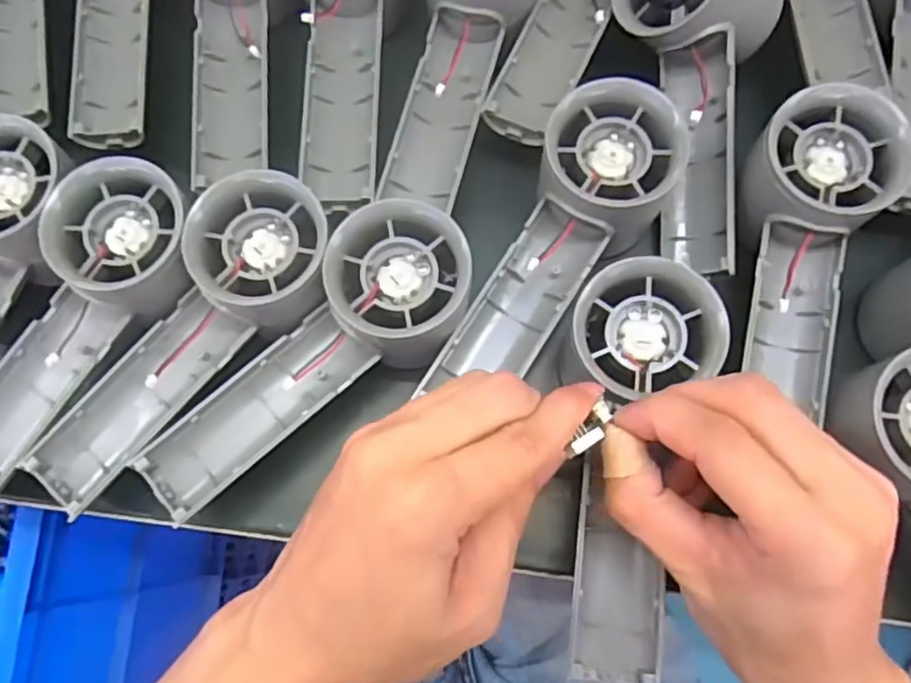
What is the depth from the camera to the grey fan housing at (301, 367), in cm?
27.6
